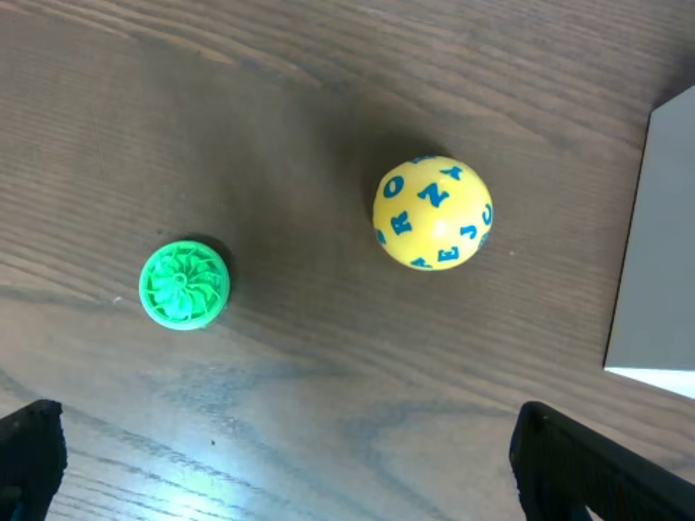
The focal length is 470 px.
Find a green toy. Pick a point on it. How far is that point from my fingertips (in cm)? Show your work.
Where the fingertips would meet: pixel (277, 428), depth ~ 9.5 cm
Green toy: pixel (186, 275), depth ~ 26.9 cm
Ahead = object depth - fingertip depth = 26.9 - 9.5 = 17.4 cm
Right of the fingertips ~ -5.4 cm
Down from the fingertips ~ -2.6 cm
Total distance = sqrt(ahead**2 + right**2 + down**2) = sqrt(17.4**2 + (-5.4)**2 + (-2.6)**2) = 18.4 cm
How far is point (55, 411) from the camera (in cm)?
9.6
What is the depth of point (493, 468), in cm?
27.9
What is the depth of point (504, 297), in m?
0.299
